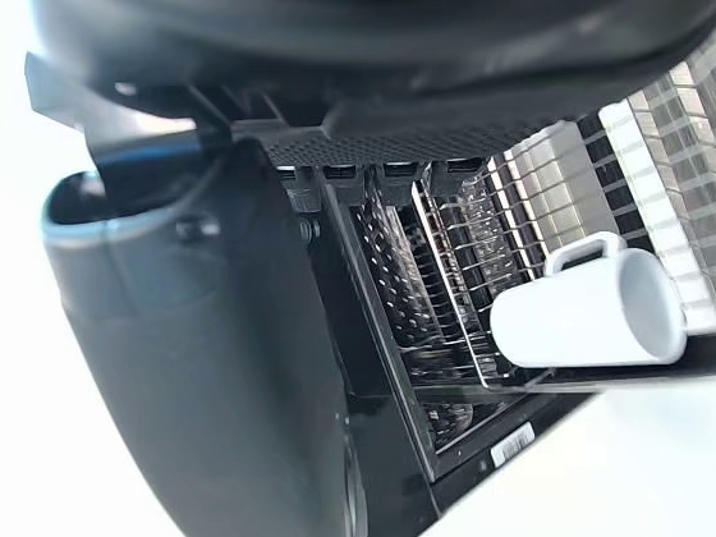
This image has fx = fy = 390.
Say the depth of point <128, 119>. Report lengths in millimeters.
48

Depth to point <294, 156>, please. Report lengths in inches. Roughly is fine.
3

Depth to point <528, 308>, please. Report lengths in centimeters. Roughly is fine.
30

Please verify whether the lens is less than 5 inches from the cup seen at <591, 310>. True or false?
false

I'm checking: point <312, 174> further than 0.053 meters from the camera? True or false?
true

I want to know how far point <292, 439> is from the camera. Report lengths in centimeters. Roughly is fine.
6

